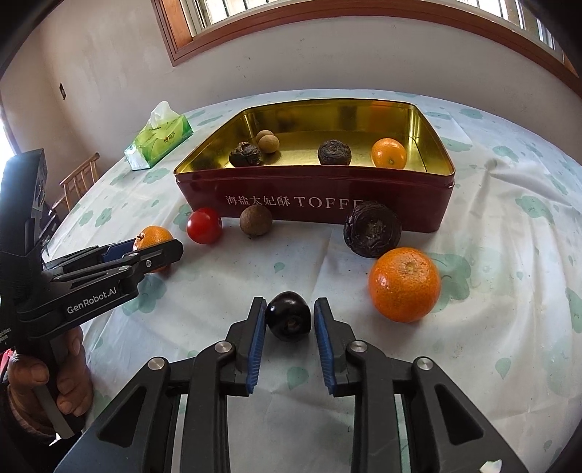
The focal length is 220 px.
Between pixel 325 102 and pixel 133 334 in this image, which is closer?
pixel 133 334

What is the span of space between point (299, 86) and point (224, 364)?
0.741m

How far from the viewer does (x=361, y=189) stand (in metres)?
0.139

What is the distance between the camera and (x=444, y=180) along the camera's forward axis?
112 mm

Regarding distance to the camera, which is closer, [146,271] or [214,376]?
[214,376]

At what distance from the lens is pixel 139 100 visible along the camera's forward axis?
80.9cm

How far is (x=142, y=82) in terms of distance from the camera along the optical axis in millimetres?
706

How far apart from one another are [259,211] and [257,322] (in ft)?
0.306

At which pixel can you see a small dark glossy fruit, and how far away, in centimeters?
(288, 316), 10.9 centimeters

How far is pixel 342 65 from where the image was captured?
0.465 metres

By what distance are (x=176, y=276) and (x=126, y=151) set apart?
386 millimetres

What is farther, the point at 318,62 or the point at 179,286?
the point at 318,62

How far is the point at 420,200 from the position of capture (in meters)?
0.129

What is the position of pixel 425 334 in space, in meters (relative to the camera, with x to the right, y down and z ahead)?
(0.078, 0.050, 0.105)

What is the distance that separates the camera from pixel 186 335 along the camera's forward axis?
0.134 meters

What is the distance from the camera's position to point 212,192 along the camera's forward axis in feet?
0.592

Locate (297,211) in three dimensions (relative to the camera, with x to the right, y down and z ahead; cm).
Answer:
(0.6, -2.8, 17.2)

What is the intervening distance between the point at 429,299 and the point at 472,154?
9.48 inches
